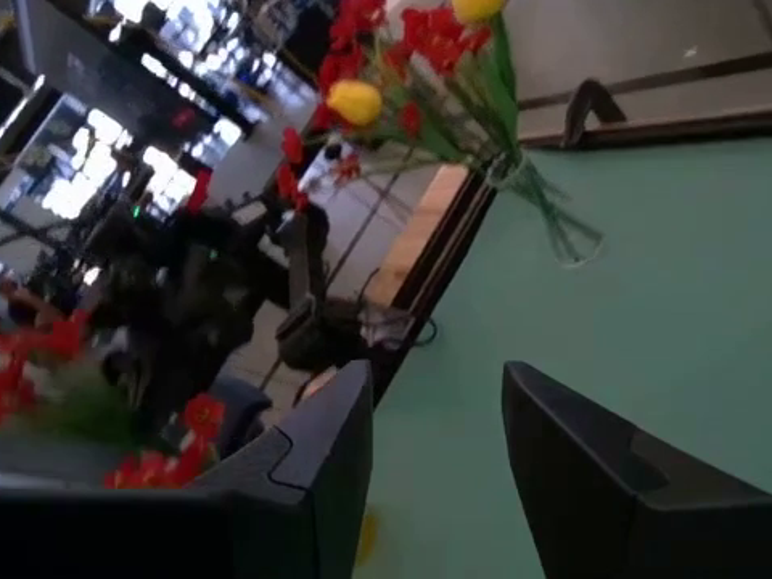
**gripper axis vs the vase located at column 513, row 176: inside 4.5 cm? Answer in JSON.**
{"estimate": false}

**How far is it, along the gripper's heading, from the fingertips to the vase? Answer in cm. Answer in JSON.**
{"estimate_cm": 40.9}

